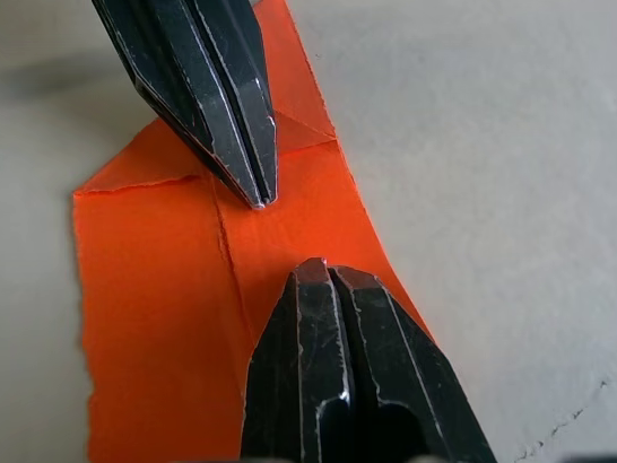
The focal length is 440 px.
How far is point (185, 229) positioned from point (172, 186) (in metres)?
0.015

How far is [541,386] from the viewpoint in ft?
0.340

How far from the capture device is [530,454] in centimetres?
9.7

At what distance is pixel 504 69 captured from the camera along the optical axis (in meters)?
0.149

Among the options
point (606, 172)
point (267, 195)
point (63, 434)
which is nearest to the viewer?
point (63, 434)

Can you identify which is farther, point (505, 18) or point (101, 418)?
point (505, 18)

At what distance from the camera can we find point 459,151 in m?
0.132

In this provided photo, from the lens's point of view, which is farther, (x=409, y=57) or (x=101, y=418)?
(x=409, y=57)

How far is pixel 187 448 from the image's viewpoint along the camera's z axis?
8.8cm

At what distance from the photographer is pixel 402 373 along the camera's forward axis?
0.063 meters

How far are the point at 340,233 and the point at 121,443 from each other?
68mm

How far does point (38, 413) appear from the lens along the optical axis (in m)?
0.091

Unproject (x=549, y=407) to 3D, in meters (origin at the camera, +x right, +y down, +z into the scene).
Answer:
(0.055, 0.040, 0.102)

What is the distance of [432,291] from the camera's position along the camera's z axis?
112 millimetres

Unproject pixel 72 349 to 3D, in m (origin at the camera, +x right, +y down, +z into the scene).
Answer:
(-0.053, 0.026, 0.097)

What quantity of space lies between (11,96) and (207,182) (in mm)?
66

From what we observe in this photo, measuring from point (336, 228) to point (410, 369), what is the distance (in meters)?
0.056

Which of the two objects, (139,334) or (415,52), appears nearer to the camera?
(139,334)

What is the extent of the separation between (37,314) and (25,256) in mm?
16

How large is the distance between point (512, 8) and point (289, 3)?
0.084m

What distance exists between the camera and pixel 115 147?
0.402 ft

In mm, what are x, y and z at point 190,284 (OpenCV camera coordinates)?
(-28, 12, 104)

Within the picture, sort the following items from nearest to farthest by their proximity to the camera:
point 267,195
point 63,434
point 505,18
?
point 63,434 → point 267,195 → point 505,18
